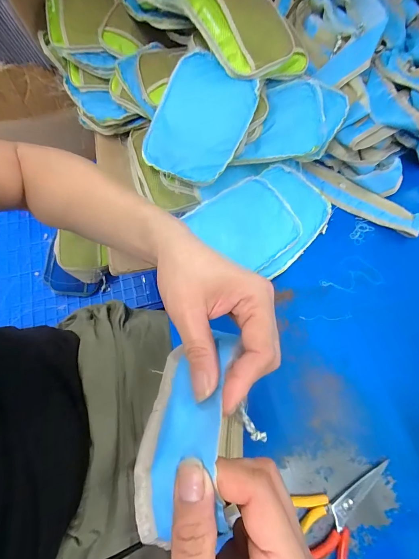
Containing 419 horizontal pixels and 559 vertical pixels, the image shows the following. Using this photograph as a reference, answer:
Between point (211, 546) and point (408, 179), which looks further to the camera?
point (408, 179)

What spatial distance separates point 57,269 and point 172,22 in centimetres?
63.6

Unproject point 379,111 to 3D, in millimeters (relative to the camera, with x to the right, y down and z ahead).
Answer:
(302, -299, 491)

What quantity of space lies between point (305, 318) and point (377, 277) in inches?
5.75

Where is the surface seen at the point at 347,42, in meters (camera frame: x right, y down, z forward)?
(0.247, -0.423, 0.492)

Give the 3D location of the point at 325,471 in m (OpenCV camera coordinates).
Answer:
(0.147, 0.241, 0.365)

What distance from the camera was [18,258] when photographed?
0.84 m

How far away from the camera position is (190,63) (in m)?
0.44

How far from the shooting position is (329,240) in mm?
482

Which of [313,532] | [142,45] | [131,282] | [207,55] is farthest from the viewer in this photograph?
[131,282]

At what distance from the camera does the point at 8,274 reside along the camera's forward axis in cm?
80.4

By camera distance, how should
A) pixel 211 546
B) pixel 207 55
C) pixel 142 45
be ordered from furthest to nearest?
pixel 142 45, pixel 207 55, pixel 211 546

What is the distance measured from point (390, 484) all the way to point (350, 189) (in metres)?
0.45

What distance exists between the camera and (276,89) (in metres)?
0.49

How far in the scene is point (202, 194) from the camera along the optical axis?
47.3cm

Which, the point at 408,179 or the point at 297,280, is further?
the point at 408,179

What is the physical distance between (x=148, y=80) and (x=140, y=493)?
22.40 inches

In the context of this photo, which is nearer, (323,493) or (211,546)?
(211,546)

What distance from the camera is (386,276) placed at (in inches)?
18.34

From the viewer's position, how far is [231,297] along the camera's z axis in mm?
201

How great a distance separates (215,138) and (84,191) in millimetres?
253

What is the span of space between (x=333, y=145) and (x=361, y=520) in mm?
547

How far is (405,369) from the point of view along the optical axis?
412 mm
